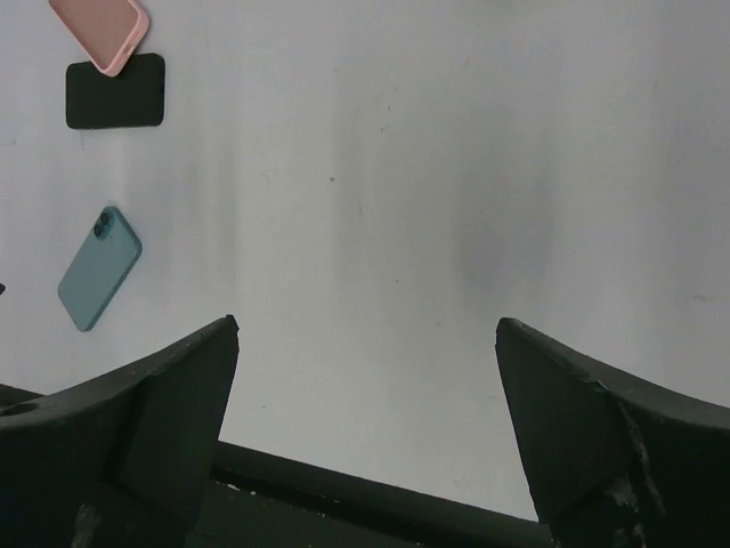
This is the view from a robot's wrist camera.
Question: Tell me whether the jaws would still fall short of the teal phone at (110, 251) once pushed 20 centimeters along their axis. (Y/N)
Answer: Y

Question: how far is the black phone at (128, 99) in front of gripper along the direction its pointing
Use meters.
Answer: roughly 0.349 meters

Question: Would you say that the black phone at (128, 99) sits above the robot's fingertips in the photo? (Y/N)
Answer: Y

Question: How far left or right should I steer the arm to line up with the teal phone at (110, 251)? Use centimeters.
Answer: 28.6 centimeters to the left

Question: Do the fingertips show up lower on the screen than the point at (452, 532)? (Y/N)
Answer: N

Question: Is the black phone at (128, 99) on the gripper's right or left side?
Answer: left

